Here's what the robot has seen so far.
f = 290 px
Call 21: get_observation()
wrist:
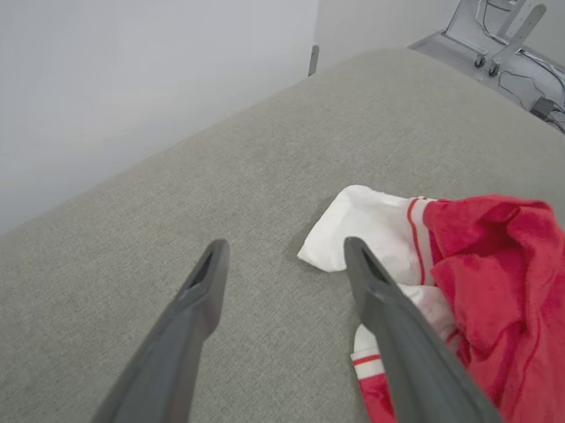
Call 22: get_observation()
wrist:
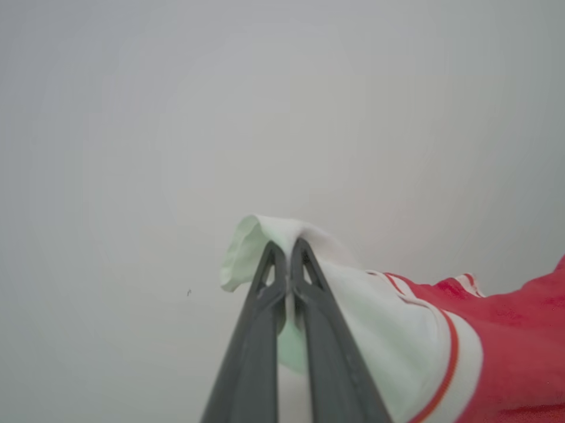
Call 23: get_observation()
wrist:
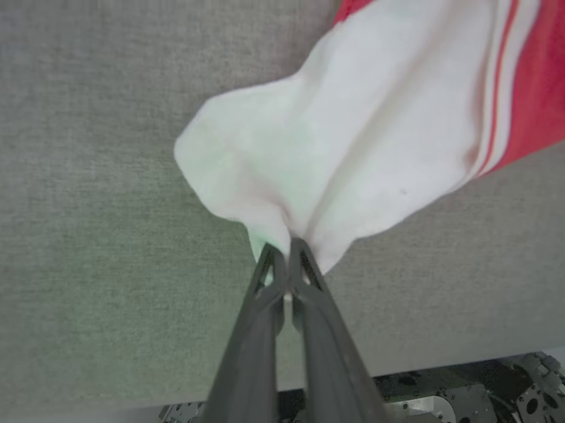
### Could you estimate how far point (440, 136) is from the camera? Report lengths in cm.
11.4 cm

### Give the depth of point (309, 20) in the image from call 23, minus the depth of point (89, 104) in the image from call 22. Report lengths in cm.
-24.1 cm

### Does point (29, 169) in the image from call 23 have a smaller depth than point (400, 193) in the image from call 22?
yes

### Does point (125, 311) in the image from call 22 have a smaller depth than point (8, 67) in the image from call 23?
no

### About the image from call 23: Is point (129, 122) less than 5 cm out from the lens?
no

